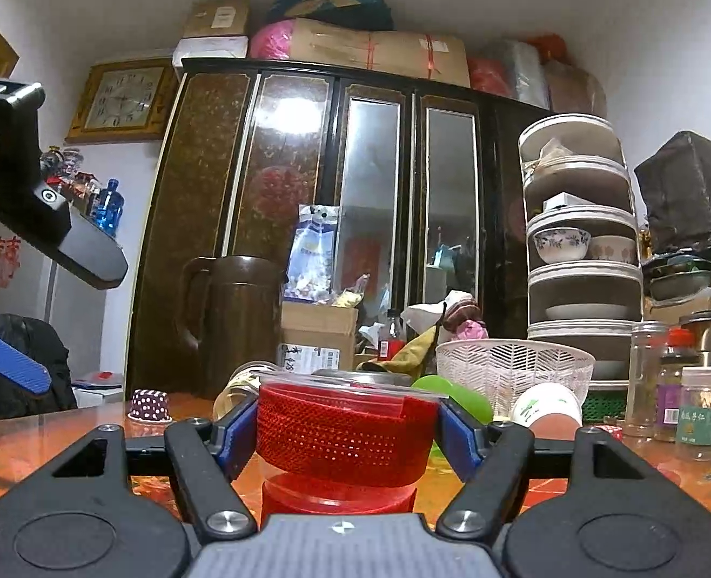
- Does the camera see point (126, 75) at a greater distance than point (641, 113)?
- Yes.
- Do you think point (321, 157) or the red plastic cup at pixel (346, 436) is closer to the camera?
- The red plastic cup at pixel (346, 436).
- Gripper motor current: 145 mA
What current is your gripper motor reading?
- The gripper motor current reads 145 mA.
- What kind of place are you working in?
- A cluttered room in a home
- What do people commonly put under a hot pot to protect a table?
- A trivet
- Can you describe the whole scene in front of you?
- My gripper is around a red, see-through container above a shiny orange-toned table. Behind it are a brown pitcher, a pale woven basket, some jars and a tall dark cabinet with boxes piled on top. A white tiered rack holding bowls stands on the right, and a framed clock hangs on the left wall.
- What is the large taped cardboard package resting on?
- The top of the dark cabinet
